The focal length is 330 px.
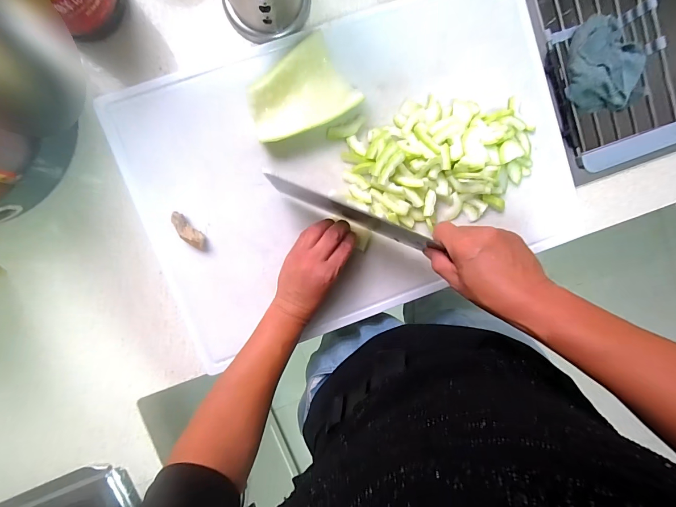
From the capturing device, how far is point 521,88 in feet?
1.516

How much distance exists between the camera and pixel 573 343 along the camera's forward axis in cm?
27.3

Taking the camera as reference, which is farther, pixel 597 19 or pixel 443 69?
pixel 597 19

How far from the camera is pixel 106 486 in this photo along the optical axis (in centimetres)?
48.0

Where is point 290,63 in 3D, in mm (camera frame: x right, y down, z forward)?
(-58, -234, 409)

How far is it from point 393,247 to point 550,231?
0.245 metres

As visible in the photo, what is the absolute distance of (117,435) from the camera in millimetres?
482

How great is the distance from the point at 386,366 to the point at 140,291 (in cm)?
36.1

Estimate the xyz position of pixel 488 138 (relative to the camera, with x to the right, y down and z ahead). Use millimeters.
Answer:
(196, -150, 434)

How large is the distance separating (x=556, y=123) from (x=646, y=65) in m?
0.225

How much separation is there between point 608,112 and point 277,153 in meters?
0.574

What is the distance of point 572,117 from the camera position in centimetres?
57.9

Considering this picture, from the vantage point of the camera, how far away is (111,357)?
1.565ft

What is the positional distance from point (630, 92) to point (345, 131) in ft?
1.645

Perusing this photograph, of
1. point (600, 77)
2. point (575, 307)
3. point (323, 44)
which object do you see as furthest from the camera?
point (600, 77)

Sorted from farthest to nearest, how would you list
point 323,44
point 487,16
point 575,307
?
1. point 487,16
2. point 323,44
3. point 575,307

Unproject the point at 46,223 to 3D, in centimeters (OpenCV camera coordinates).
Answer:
(-39.3, -4.1, 44.8)

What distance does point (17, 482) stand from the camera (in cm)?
48.6

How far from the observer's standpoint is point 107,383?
479 millimetres

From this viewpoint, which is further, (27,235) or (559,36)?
(559,36)

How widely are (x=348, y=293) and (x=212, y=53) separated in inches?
22.37

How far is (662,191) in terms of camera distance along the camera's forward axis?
0.521 m
